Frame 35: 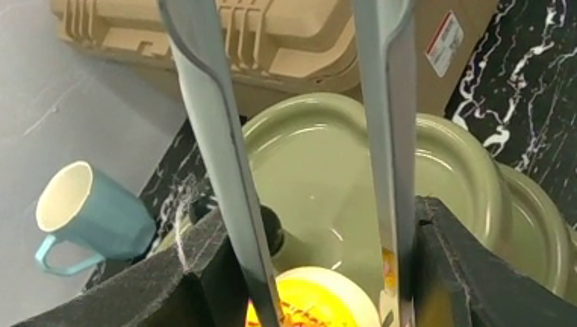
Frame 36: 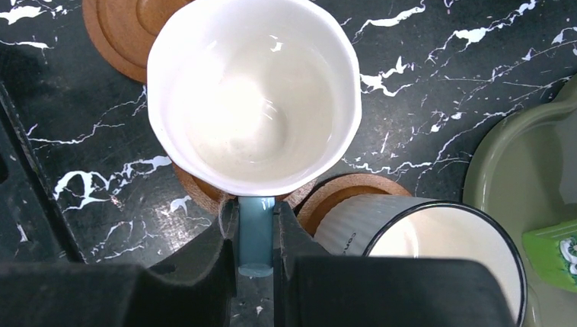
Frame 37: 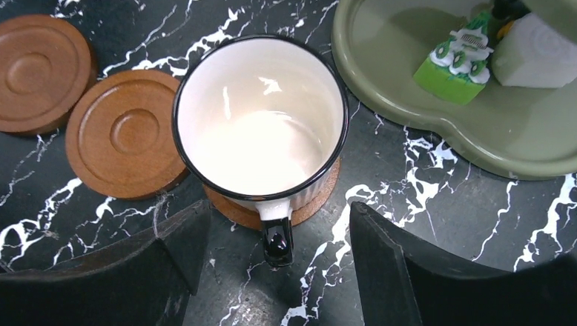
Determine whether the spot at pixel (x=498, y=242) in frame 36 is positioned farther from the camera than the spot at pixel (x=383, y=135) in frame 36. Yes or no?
no
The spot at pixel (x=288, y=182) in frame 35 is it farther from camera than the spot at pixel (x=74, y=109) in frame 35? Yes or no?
no
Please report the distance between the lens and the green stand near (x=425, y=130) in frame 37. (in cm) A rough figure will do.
26
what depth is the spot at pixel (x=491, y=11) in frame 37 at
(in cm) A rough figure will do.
28
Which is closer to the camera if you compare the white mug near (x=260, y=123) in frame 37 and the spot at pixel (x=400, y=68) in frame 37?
white mug near (x=260, y=123) in frame 37
